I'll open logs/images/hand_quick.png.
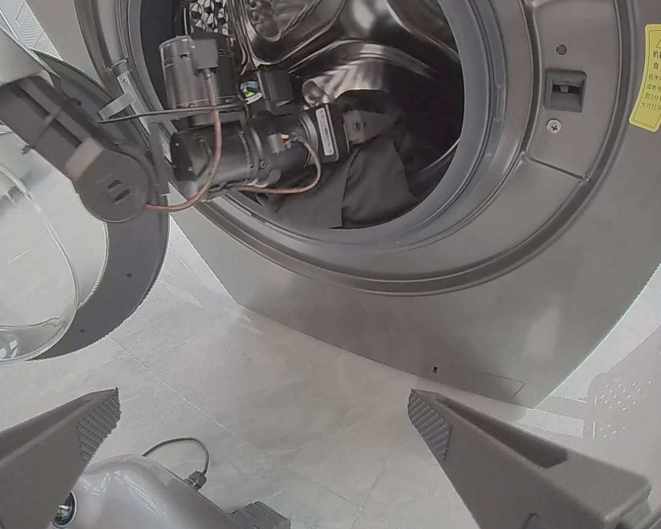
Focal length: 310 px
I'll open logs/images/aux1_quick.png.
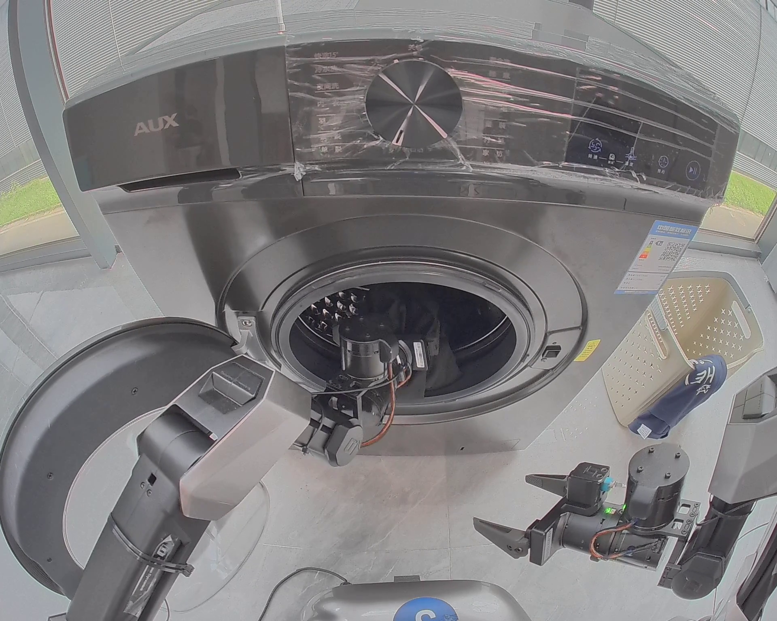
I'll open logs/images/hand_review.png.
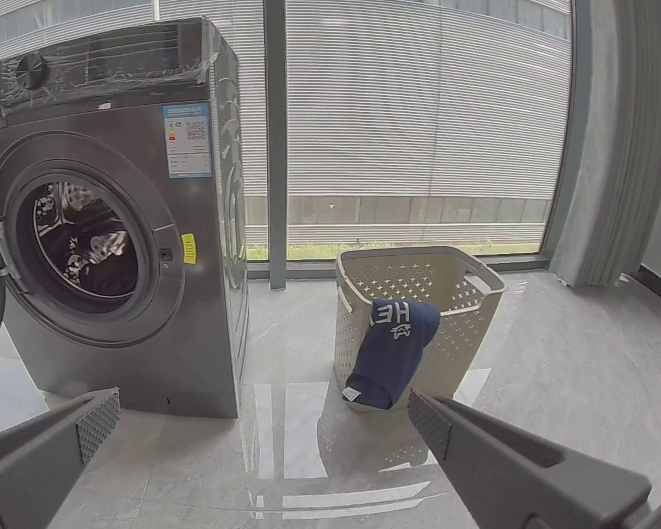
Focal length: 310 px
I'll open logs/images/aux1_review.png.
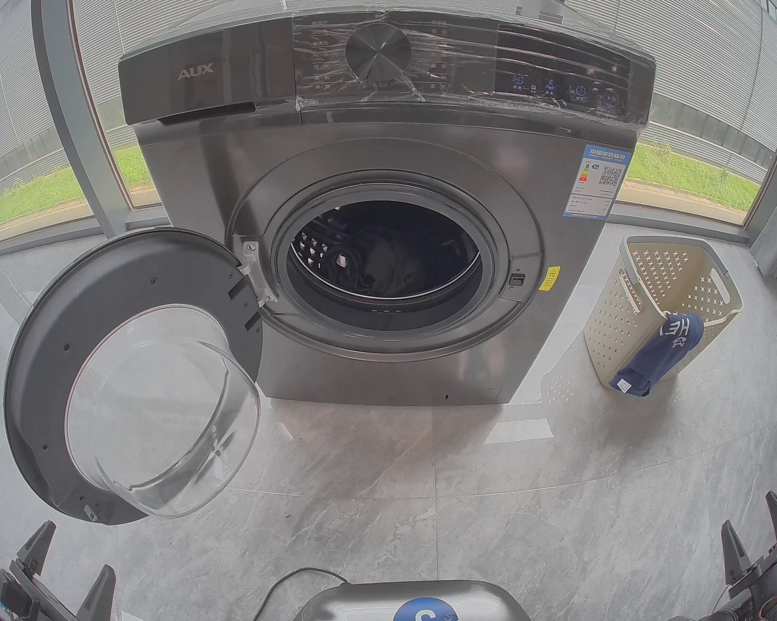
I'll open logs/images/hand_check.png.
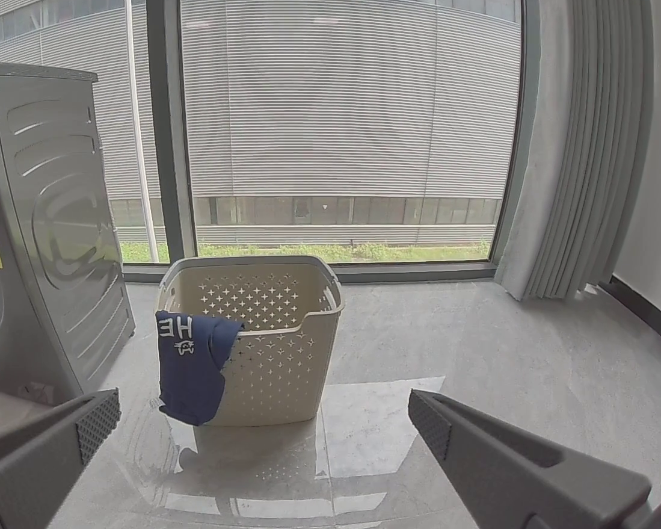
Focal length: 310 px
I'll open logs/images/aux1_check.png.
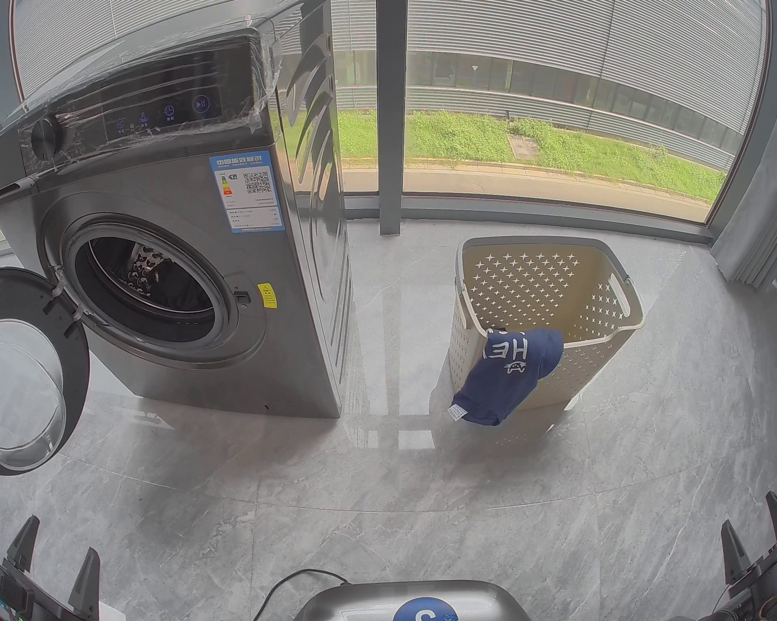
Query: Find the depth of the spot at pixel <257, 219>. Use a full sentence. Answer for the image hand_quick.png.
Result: The photo places the spot at pixel <257, 219> at a depth of 37.0 centimeters.
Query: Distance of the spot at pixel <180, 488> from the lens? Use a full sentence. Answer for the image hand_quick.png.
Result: The spot at pixel <180, 488> is at a depth of 28.0 centimeters.
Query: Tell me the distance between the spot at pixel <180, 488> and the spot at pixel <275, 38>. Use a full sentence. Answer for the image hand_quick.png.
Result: The spot at pixel <180, 488> and the spot at pixel <275, 38> sit about 66.3 centimeters from each other.
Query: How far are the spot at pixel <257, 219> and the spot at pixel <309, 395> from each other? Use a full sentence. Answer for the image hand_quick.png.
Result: Going straight from the spot at pixel <257, 219> to the spot at pixel <309, 395> covers 34.0 centimeters.
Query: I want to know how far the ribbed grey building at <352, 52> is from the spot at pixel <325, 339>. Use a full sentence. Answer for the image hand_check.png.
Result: The distance of the ribbed grey building at <352, 52> from the spot at pixel <325, 339> is about 100.4 centimeters.
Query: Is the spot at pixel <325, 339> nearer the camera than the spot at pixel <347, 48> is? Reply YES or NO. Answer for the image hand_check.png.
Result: YES
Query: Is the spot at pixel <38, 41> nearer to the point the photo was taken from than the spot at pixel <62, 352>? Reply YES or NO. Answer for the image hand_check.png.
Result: NO
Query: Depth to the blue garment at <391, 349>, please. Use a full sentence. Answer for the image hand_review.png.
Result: Along the camera's viewing axis, the blue garment at <391, 349> is 62.3 centimeters out.
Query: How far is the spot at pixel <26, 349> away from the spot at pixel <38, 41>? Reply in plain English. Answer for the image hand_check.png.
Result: Straight-line distance, the spot at pixel <26, 349> to the spot at pixel <38, 41>: 121.6 centimeters.
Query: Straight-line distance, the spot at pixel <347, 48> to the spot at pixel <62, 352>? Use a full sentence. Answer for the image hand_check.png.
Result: The segment joining the spot at pixel <347, 48> and the spot at pixel <62, 352> has a length of 130.4 centimeters.
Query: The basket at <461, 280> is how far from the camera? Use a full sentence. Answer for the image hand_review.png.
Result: In camera coordinates, the basket at <461, 280> has a depth of 88.2 centimeters.
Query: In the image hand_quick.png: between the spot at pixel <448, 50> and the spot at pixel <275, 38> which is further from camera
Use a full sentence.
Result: Between the spot at pixel <448, 50> and the spot at pixel <275, 38>, the more distant from the lens is the spot at pixel <275, 38>.
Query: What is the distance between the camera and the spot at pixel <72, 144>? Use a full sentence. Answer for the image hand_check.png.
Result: The spot at pixel <72, 144> has a depth from the camera of 53.3 centimeters.
